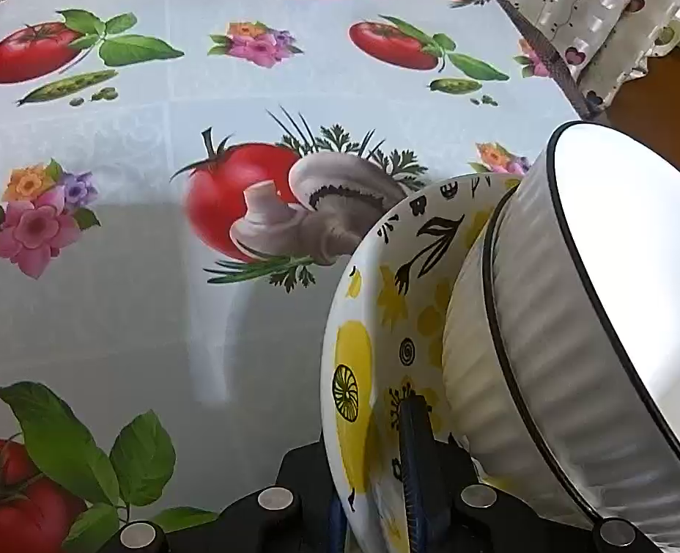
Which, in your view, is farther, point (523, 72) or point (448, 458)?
point (523, 72)

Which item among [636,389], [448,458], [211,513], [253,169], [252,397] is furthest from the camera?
[253,169]

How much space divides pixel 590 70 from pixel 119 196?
0.919 metres

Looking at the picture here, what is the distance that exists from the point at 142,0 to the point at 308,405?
0.946ft

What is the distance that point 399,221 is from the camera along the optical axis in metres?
0.133

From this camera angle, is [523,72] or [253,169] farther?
[523,72]

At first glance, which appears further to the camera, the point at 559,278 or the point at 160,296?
the point at 160,296

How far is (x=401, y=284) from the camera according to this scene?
13.0 centimetres

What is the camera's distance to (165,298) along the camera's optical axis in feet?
0.497

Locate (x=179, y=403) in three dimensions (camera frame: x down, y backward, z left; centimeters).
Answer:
(4.0, -13.4, 5.2)

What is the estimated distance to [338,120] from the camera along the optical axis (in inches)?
8.98

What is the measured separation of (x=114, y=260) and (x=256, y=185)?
0.224ft

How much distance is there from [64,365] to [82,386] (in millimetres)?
10

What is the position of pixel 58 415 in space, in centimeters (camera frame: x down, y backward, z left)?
(4.3, -11.9, 9.1)

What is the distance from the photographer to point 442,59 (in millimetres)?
308

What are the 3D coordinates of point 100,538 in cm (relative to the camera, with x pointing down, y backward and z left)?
(7.6, -10.4, 7.3)

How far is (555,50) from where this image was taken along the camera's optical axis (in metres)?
0.655

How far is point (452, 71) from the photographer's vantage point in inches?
11.81

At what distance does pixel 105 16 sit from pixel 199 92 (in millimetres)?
113

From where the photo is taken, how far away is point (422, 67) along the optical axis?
288mm

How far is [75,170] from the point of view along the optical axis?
167 mm

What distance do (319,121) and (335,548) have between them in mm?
201

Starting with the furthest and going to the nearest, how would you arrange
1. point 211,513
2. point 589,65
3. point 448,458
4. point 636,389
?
point 589,65 → point 211,513 → point 448,458 → point 636,389
